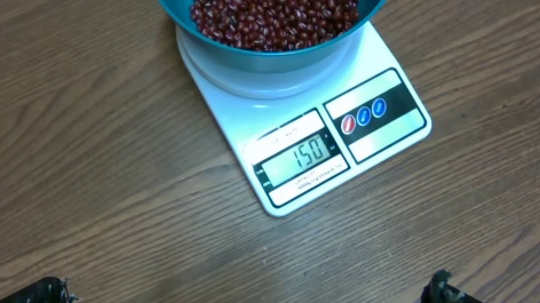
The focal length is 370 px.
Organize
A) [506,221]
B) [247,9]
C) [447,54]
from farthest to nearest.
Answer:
1. [447,54]
2. [506,221]
3. [247,9]

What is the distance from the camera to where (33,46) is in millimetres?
333

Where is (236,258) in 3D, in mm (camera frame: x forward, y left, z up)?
(289, 27, -85)

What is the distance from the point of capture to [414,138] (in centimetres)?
30.4

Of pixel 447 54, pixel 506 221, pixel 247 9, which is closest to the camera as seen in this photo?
pixel 247 9

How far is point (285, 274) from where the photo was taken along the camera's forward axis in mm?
287

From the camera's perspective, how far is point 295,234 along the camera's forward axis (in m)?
0.29

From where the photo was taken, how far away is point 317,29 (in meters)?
0.27

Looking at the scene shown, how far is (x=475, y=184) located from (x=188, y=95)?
0.25m

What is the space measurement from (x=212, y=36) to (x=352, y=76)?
0.12 metres

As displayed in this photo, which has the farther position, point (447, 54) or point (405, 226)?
point (447, 54)

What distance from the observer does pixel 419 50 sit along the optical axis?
339mm

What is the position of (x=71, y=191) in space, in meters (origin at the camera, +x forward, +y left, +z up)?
(0.299, 0.166, -0.033)

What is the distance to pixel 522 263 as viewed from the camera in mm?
294

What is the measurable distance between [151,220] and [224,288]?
8.0cm

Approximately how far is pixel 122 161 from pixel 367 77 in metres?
0.21

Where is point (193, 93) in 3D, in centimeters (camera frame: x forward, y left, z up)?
(32.4, 6.7, 5.1)

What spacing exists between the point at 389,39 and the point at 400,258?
19.0cm

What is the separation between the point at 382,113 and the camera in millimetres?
304

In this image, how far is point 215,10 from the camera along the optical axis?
285 millimetres

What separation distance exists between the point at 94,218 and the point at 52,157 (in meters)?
0.07

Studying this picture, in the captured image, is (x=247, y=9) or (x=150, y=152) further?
(x=150, y=152)
